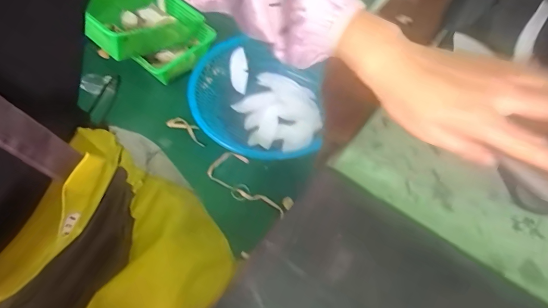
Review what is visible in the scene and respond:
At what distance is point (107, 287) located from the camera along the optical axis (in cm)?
37.1

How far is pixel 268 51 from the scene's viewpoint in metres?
1.426

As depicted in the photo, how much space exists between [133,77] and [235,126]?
1.388 ft

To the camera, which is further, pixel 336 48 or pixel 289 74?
pixel 289 74

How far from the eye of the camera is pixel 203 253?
1.313 feet

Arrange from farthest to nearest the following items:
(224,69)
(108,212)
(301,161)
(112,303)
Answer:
1. (224,69)
2. (301,161)
3. (108,212)
4. (112,303)

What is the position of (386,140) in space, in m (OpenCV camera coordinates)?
(0.126, -0.015, 0.405)

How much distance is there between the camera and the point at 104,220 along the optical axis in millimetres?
417

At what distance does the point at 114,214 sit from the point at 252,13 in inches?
11.03

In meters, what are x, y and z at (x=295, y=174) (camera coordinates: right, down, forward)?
(0.070, 0.066, 1.191)

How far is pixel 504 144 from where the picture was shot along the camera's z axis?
25.9 cm

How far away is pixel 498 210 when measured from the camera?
0.364 m

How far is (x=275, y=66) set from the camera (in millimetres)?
1459

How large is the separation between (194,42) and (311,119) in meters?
0.553

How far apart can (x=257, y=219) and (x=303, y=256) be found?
837 mm

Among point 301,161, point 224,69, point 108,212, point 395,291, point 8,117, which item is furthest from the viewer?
point 224,69

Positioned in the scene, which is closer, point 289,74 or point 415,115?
point 415,115

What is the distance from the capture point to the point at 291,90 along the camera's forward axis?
1.409 metres

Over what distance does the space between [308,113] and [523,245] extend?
1005 mm

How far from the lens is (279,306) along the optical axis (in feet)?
0.947

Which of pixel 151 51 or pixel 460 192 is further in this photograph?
pixel 151 51

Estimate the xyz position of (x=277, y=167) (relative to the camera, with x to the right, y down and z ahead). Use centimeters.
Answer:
(1.3, 4.5, 121.9)

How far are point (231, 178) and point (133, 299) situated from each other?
0.845 m
